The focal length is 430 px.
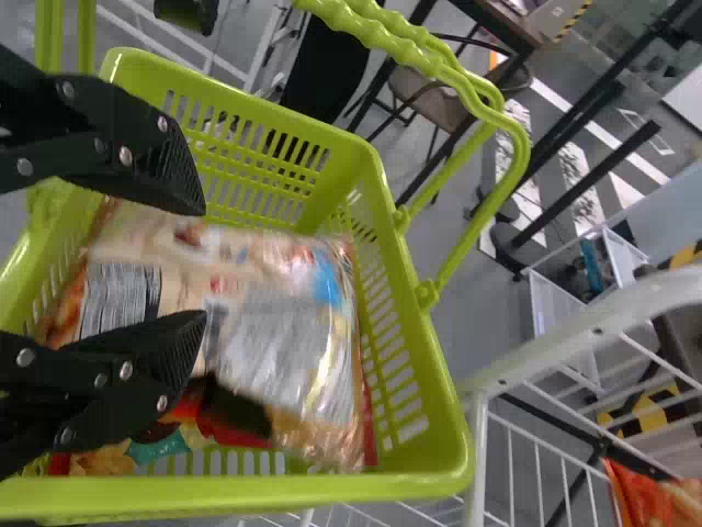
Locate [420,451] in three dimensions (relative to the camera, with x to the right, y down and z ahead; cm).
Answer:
(4.1, 12.1, 27.2)

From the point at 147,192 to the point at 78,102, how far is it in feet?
0.120

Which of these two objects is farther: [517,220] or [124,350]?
[517,220]

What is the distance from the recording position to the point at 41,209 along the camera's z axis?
216 mm

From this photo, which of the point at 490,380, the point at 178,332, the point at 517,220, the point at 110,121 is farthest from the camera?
the point at 517,220

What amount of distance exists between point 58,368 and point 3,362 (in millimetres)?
14

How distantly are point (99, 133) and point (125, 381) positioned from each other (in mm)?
70

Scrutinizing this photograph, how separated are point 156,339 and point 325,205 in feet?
1.180

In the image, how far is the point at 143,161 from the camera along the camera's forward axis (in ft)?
0.413

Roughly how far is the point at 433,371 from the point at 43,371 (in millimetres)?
219

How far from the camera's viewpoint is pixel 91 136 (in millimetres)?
104

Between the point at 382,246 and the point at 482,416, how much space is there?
0.505 feet

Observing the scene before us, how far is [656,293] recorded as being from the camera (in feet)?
0.707

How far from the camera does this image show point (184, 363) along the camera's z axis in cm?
15.6

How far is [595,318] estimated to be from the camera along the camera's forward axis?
0.776 ft

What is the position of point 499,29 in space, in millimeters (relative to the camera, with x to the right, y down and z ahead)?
(391, -632, 1166)

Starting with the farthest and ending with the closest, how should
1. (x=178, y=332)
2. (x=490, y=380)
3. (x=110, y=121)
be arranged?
(x=490, y=380), (x=178, y=332), (x=110, y=121)

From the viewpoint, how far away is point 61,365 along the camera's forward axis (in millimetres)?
107

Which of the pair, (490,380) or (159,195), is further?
(490,380)

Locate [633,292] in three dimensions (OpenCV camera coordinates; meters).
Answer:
(0.145, 0.017, 0.224)

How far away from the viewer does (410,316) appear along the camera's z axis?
31.0 centimetres

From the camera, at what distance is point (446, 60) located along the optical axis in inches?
9.51
